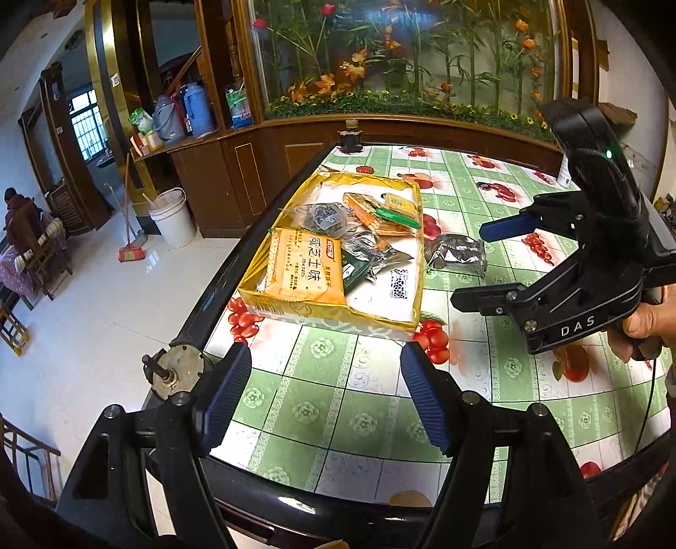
Query: Tell me the distance from the viewpoint to the spot at <387, 290>.
(A) 12in (B) 24in
Result: A
Query: please estimate depth for the spot at <253, 196>
(A) 62in (B) 282in (C) 602in (D) 132in
Result: A
Query: the depth at the spot at <309, 58>?
(A) 40in (B) 10in (C) 20in (D) 80in
Result: A
Query: Checking: how far is the spot at <310, 380> from my camera right now?
(A) 2in (B) 9in (C) 5in
Result: B
Query: Camera-wise, the spot at <344, 153> or the spot at <288, 319>, which is closer?
(A) the spot at <344, 153> (B) the spot at <288, 319>
Result: B
Query: Find the depth of the spot at <338, 258>.
(A) 11in (B) 4in (C) 7in (D) 2in
Result: A
